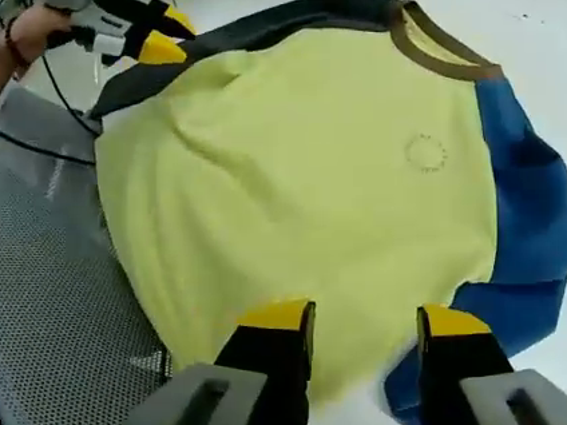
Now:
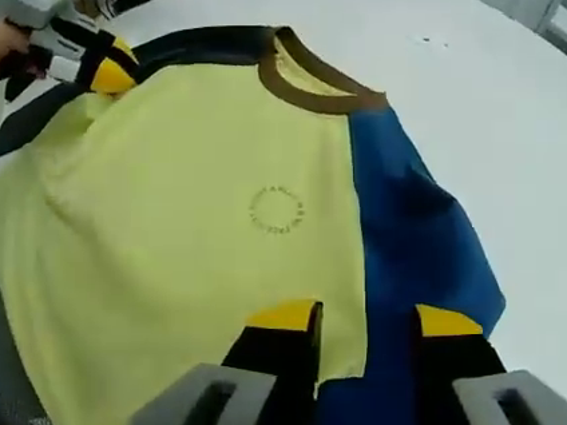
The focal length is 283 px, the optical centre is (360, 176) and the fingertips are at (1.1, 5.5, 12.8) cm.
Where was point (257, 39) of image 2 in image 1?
[385, 10]
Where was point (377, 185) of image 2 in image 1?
[501, 139]
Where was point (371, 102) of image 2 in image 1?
[490, 72]
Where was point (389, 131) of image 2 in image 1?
[506, 97]
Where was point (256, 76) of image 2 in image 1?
[390, 42]
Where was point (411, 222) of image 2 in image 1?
[529, 168]
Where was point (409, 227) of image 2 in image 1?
[528, 172]
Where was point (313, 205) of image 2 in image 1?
[454, 151]
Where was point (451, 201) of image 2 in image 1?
[556, 156]
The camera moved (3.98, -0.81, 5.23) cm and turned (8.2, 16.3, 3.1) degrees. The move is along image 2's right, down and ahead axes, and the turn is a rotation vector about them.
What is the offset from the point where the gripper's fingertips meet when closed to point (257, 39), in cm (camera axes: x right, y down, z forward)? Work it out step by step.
In image 1: (385, 10)
Lens distortion: too large to triangulate
Estimated depth ≈ 25.3 cm
Right of the camera ≈ -10.6 cm
Down from the camera ≈ -14.1 cm
From the fingertips = (right, down, depth) - fingertips = (-10.6, -14.1, 25.3) - (1.1, 5.5, 12.8) = (-11.7, -19.6, 12.5) cm
Would the fingertips close on that exact spot? no
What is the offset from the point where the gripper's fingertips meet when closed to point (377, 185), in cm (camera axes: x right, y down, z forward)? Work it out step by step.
In image 1: (501, 139)
Lens distortion: too large to triangulate
Estimated depth ≈ 18.7 cm
Right of the camera = (x - centre x) * depth / focal length = (377 - 360) * 18.7 / 283 = 1.1 cm
Down from the camera = (y - centre y) * depth / focal length = (185 - 176) * 18.7 / 283 = 0.6 cm
From the fingertips = (right, down, depth) - fingertips = (1.1, 0.6, 18.7) - (1.1, 5.5, 12.8) = (0.0, -4.9, 5.9) cm
Would the fingertips close on that exact spot? no
